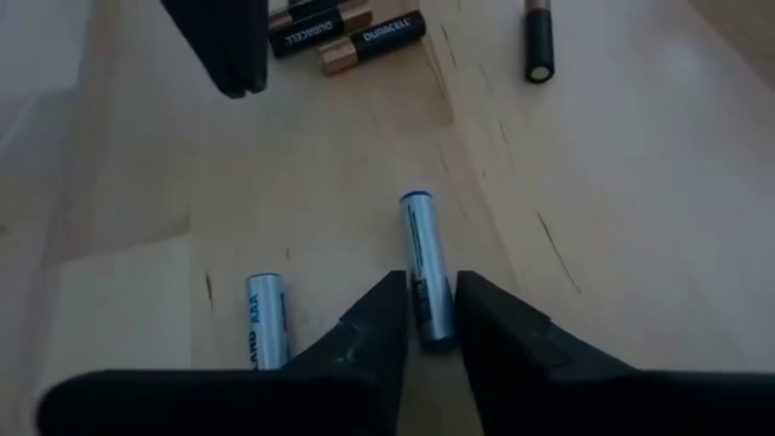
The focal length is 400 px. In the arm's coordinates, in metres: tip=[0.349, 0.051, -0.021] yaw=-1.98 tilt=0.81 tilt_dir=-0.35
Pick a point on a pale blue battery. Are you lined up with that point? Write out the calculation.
Pale blue battery: pixel (425, 269)
Going straight down, the gripper lands at: (428, 287)
Offset right in the image ≈ -0.001 m
Offset up in the image ≈ 0.002 m
Image right, in the arm's axes = (cos(yaw), sin(yaw)) = (cos(-1.98), sin(-1.98)) = (-0.398, -0.917)
Image up, in the arm's axes = (-sin(yaw), cos(yaw)) = (0.917, -0.398)
Move = offset right · image right + offset up · image up = -0.001 · (-0.398, -0.917) + 0.002 · (0.917, -0.398) = (0.002, 0.000) m
New position = tip + move = (0.349, 0.051) + (0.002, 0.000) = (0.351, 0.051) m
Distance to move = √(0.002² + 0.000²) = 0.002 m
Lined up (within 0.02 m)? 0.002 < 0.02, so yes
